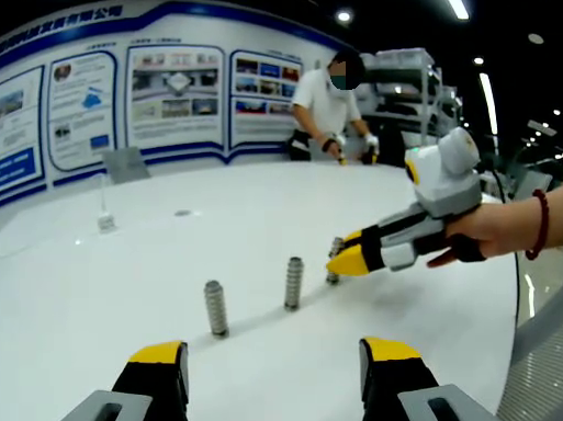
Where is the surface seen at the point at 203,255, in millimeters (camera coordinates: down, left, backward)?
(65, 112, -318)

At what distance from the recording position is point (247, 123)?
234.3 cm

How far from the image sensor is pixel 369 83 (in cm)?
270.8

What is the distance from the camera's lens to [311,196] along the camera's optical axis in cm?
63.9

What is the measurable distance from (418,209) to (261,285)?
7.95 inches

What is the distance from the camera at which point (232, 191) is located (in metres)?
0.674

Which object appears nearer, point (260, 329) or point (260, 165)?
point (260, 329)

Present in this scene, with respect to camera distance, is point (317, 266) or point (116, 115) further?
point (116, 115)

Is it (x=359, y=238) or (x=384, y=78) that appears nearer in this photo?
(x=359, y=238)

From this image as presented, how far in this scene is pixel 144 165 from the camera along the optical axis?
1.405 m

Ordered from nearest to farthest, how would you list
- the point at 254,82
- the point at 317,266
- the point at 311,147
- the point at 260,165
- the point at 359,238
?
the point at 359,238, the point at 317,266, the point at 260,165, the point at 311,147, the point at 254,82

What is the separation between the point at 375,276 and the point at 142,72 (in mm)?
2265

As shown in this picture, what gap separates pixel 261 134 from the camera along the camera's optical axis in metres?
2.493

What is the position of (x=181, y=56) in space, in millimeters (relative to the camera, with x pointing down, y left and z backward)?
(-1480, 897, -1689)

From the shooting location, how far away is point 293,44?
91.90 inches

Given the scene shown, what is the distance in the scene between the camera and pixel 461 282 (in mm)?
259

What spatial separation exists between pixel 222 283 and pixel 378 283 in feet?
0.639

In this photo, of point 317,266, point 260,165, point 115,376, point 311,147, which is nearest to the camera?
point 115,376

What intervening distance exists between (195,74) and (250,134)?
34.94 inches

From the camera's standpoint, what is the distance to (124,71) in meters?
1.421

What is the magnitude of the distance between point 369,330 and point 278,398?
4.39 inches

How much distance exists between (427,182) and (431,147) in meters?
0.036

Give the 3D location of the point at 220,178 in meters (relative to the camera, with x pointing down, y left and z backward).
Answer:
(-0.126, 0.233, -0.862)
